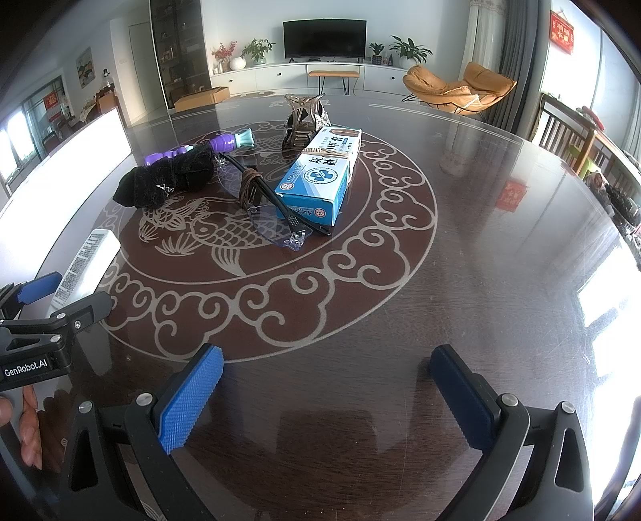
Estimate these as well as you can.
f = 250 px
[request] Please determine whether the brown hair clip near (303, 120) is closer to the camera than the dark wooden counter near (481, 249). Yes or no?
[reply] no
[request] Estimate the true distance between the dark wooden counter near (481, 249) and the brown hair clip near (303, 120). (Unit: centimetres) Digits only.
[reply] 21.9
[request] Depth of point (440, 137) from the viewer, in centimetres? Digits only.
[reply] 29.2
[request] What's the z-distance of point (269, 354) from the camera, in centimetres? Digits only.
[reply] 11.8
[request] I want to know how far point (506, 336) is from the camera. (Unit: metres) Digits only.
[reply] 0.119
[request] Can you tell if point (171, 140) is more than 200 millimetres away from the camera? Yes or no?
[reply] yes
